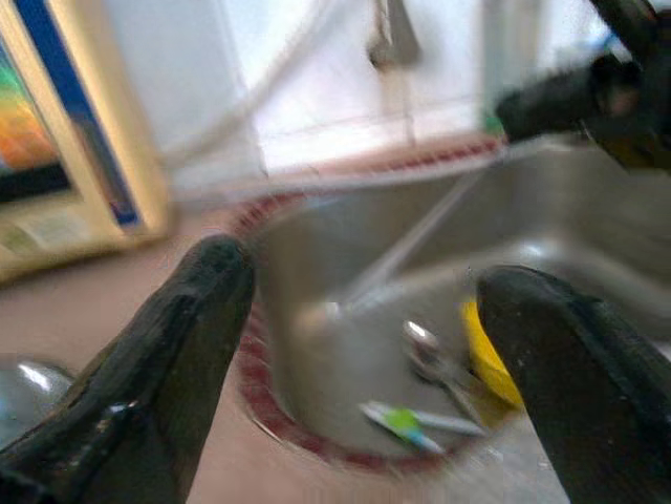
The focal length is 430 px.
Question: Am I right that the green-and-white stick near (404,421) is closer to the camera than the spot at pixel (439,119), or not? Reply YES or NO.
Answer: YES.

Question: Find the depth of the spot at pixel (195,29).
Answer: Approximately 42.3 centimeters.

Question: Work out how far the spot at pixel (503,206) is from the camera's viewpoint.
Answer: I'd estimate 49.3 centimeters.

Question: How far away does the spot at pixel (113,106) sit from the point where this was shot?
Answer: It's roughly 29.6 centimeters from the lens.

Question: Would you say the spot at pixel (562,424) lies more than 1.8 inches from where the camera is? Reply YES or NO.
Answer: YES.

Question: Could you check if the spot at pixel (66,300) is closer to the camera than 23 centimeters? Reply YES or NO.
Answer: NO.

